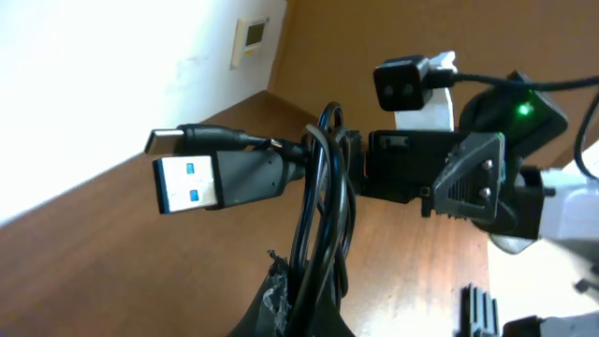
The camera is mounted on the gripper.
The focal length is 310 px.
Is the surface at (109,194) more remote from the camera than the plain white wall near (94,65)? Yep.
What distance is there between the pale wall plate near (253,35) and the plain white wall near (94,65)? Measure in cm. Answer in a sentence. The straight-line distance between the pale wall plate near (253,35) and the plain white wall near (94,65) is 42.0 centimeters.
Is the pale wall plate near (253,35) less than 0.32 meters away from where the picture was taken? Nope.
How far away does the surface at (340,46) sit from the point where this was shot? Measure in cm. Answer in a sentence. The range from the camera to the surface at (340,46) is 88.3 centimeters.
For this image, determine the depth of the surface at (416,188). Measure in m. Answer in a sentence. From the viewpoint of this photo, the surface at (416,188) is 0.275 meters away.
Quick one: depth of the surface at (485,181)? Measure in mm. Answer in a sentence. The distance between the lens and the surface at (485,181) is 220 millimeters.
